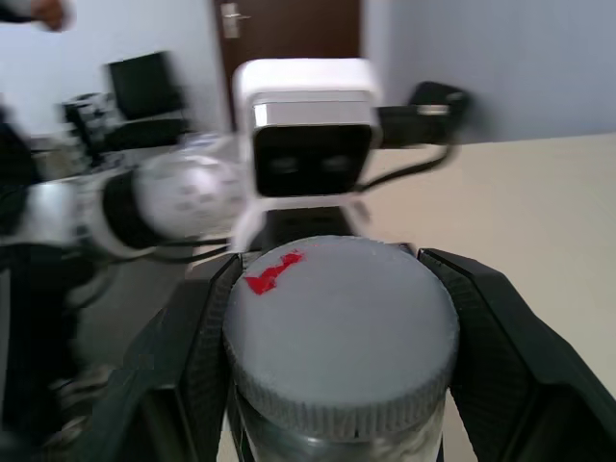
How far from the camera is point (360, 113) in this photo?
0.412ft

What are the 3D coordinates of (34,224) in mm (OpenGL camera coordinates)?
(-187, 3, -266)

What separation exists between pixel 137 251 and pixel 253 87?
19.9cm

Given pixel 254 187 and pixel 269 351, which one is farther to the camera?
pixel 254 187

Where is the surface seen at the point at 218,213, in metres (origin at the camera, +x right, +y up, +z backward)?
(-0.054, 0.010, -0.249)

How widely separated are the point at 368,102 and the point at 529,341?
3.55 inches

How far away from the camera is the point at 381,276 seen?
8.4 cm

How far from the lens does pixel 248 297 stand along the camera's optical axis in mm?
80

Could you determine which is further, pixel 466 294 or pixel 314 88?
pixel 314 88

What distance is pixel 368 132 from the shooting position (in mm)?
129

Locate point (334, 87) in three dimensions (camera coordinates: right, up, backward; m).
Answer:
(0.011, 0.047, -0.126)

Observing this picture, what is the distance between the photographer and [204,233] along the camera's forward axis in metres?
0.276

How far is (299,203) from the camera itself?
16.2 centimetres

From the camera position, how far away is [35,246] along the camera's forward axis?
0.273 meters

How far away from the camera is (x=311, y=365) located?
0.068m

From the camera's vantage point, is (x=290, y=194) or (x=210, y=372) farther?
(x=290, y=194)

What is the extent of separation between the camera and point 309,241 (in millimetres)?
96

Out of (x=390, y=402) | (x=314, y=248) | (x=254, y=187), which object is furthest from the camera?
(x=254, y=187)

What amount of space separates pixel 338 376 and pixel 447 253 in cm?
4.4

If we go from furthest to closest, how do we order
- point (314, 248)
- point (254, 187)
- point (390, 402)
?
point (254, 187), point (314, 248), point (390, 402)

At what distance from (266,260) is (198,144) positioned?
0.560ft

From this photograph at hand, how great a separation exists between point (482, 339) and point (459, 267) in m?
0.018
